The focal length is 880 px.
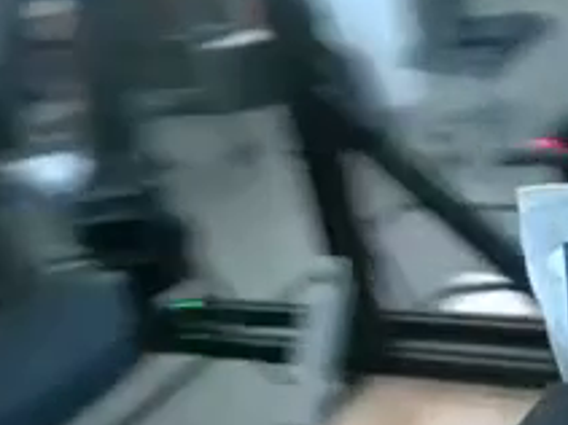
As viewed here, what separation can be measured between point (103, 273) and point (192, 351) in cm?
10.5

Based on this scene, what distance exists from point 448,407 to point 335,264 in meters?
0.140

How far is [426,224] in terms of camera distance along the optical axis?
68.0 centimetres

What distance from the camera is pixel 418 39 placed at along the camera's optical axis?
3.625 m

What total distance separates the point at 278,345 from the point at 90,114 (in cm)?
26.1

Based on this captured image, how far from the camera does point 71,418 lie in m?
1.616

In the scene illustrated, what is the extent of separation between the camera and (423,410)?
2.139 ft

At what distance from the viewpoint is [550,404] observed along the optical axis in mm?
93

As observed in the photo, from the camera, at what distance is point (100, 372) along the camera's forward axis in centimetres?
164.5

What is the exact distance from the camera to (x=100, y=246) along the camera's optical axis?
2.728 ft

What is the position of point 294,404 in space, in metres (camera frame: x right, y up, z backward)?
(0.010, -0.145, -0.668)

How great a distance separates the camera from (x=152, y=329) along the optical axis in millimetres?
863

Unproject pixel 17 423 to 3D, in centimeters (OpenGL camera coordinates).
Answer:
(-42.2, -35.0, -155.7)

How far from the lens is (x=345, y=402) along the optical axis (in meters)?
0.698

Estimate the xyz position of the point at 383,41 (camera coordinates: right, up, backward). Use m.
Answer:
(0.416, 0.699, -3.636)

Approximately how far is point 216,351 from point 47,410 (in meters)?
0.842

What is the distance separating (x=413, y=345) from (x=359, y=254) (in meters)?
0.096
